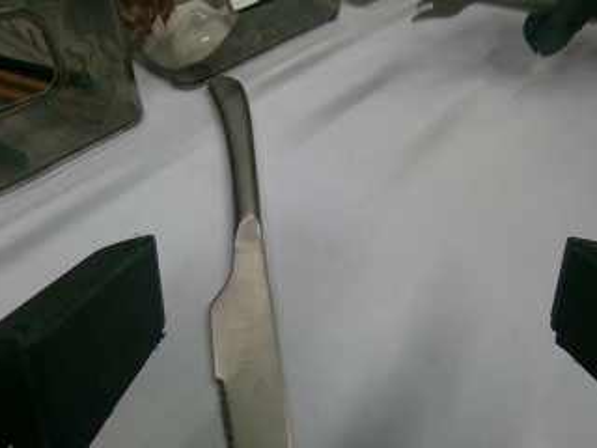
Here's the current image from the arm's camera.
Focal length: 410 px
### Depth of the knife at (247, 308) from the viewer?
~5.5 in

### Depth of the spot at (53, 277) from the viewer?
~5.7 in

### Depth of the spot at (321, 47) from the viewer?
~10.5 in

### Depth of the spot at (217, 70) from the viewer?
~9.0 in

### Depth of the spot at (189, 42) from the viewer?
~8.1 in

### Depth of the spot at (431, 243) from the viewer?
~6.6 in

